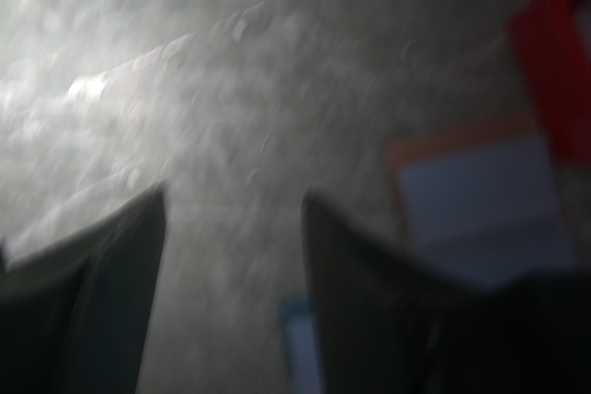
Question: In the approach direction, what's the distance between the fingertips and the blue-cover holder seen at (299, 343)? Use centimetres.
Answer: About 1.6 cm, forward only.

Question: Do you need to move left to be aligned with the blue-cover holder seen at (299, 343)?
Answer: No

